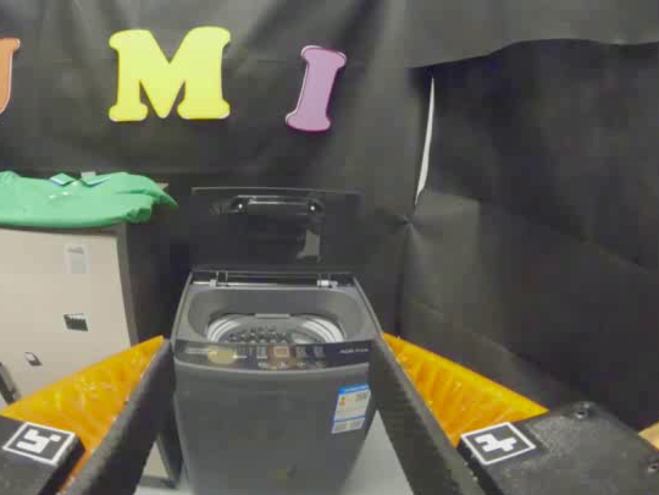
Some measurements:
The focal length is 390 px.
The side of the image the green garment seen at x=64, y=202 must move toward to reach the washing machine lid is the right.
Pushing the washing machine lid to the green garment seen at x=64, y=202 moves it, in depth from the camera, closer
